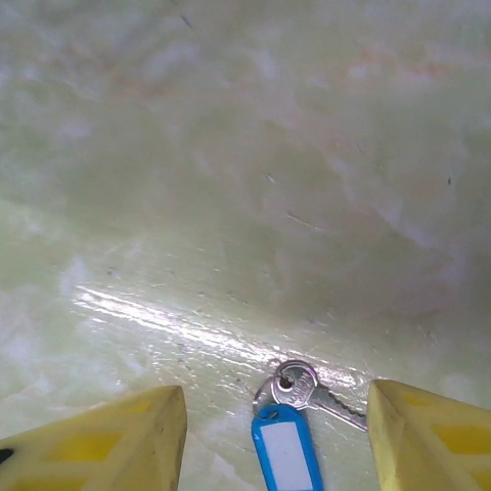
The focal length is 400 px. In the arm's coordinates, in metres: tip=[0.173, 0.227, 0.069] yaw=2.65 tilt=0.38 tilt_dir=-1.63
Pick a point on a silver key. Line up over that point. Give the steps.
Silver key: pixel (297, 386)
Where the gripper would land: (301, 328)
Gap right in the image ~ -0.002 m
Gap up in the image ~ -0.023 m
Image right, in the arm's axes = (cos(yaw), sin(yaw)) = (cos(2.65), sin(2.65)) = (-0.882, 0.472)
Image up, in the arm's axes = (-sin(yaw), cos(yaw)) = (-0.472, -0.882)
Move = gap right * image right + gap up * image up = -0.002 * (-0.882, 0.472) + (-0.023) * (-0.472, -0.882) = (0.013, 0.019) m
Goal = tip + move = (0.173, 0.227) + (0.013, 0.019) = (0.186, 0.246) m
Length of the move = sqrt(0.013**2 + 0.019**2) = 0.023 m
Lined up to begin with (within 0.02 m)? 0.023 >= 0.02, so no
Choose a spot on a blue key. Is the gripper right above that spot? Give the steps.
Blue key: pixel (280, 430)
Where the gripper would land: (301, 328)
Gap right in the image ~ -0.008 m
Gap up in the image ~ -0.040 m
Image right, in the arm's axes = (cos(yaw), sin(yaw)) = (cos(2.65), sin(2.65)) = (-0.882, 0.472)
Image up, in the arm's axes = (-sin(yaw), cos(yaw)) = (-0.472, -0.882)
Move = gap right * image right + gap up * image up = -0.008 * (-0.882, 0.472) + (-0.040) * (-0.472, -0.882) = (0.026, 0.032) m
Goal = tip + move = (0.173, 0.227) + (0.026, 0.032) = (0.199, 0.259) m
Length of the move = sqrt(0.026**2 + 0.032**2) = 0.041 m
Lined up (within 0.02 m)? 0.041 >= 0.02, so no
